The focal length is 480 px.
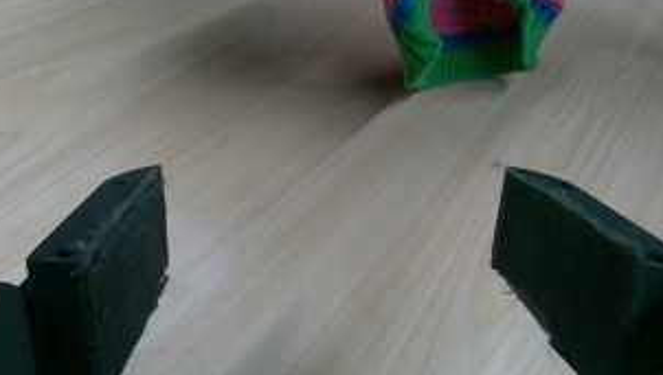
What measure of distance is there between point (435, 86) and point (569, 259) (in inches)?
6.71

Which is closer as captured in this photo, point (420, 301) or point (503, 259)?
point (503, 259)

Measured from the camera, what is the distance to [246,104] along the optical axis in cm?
20.5

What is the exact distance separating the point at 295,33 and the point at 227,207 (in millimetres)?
115

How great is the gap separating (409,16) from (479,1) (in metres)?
0.050

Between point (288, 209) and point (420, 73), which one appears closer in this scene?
point (288, 209)

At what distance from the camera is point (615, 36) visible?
0.310 meters

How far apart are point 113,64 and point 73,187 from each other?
2.70 inches

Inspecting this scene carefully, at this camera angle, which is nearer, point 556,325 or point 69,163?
point 556,325

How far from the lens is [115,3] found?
229 mm

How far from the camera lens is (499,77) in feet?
0.840

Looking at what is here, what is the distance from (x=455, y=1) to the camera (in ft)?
0.746

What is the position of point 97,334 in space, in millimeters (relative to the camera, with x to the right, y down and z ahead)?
(-33, 21, 65)

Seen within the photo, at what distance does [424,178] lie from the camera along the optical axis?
0.658 ft

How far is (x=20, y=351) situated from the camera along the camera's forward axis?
0.051 meters

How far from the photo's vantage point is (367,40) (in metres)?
0.253

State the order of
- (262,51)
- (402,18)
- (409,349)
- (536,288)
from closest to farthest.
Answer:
1. (536,288)
2. (409,349)
3. (402,18)
4. (262,51)

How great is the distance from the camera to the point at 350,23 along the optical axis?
0.260 metres

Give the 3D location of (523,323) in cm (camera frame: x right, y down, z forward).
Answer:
(6.4, 4.6, 16.9)

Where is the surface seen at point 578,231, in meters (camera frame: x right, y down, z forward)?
(0.038, 0.007, 0.078)

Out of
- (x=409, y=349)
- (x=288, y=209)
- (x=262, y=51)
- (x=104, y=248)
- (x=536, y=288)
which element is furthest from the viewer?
(x=262, y=51)

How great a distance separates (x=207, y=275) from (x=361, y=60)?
0.140m
